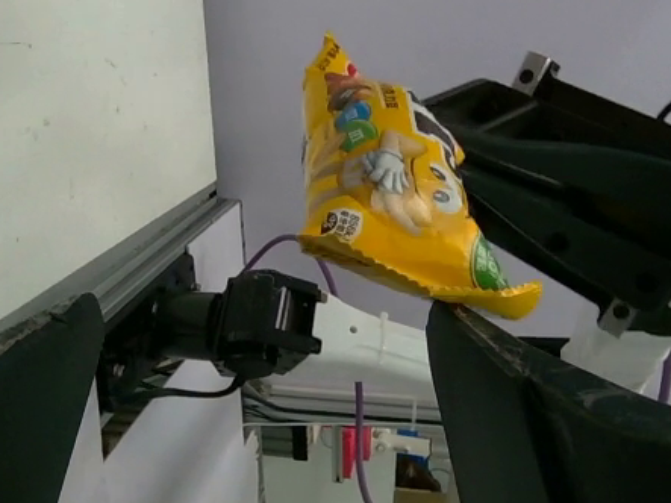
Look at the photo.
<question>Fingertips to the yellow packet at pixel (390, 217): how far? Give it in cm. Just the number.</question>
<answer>3.9</answer>
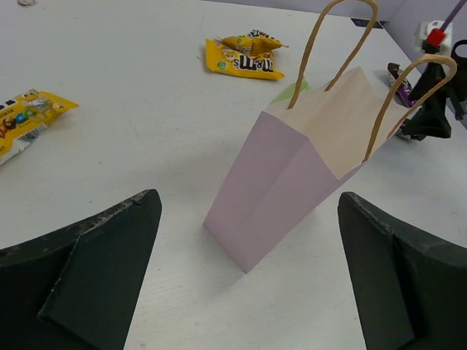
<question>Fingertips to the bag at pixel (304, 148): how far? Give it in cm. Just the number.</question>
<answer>9.2</answer>
